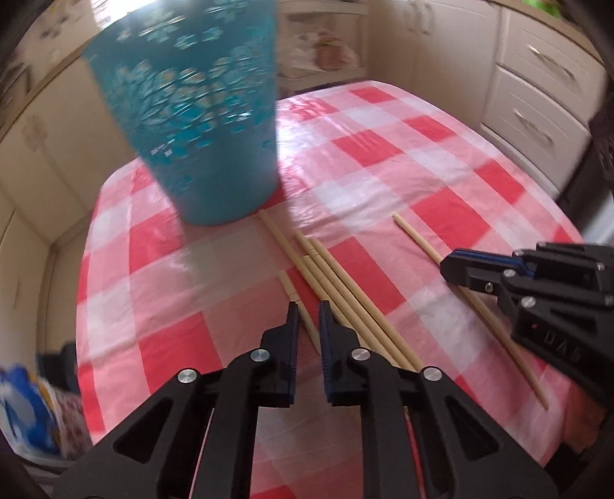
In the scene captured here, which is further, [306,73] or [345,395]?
[306,73]

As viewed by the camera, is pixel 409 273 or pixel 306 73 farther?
pixel 306 73

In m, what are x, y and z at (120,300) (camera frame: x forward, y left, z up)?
(0.136, 0.140, -0.038)

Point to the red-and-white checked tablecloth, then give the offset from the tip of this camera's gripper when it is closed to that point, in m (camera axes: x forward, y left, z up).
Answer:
(383, 161), offset (0.070, -0.073, 0.116)

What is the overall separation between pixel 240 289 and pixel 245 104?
108mm

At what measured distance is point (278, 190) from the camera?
0.189m

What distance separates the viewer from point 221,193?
14.8cm

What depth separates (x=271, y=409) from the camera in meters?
0.099

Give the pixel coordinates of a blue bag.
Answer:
(27, 414)

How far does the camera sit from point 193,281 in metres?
0.145

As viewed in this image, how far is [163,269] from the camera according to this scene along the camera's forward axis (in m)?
0.151

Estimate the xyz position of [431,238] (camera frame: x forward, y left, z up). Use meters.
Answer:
(0.151, -0.089, 0.008)

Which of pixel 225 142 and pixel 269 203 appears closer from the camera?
pixel 225 142

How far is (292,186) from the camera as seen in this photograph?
190 mm

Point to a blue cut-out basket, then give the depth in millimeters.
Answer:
(191, 114), 94 millimeters

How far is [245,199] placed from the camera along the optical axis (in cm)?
16.4

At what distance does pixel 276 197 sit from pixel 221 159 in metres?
0.065

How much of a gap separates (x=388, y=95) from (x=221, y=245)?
0.328m

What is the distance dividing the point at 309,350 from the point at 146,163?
152 millimetres

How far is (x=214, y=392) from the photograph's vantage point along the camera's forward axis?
0.065 metres
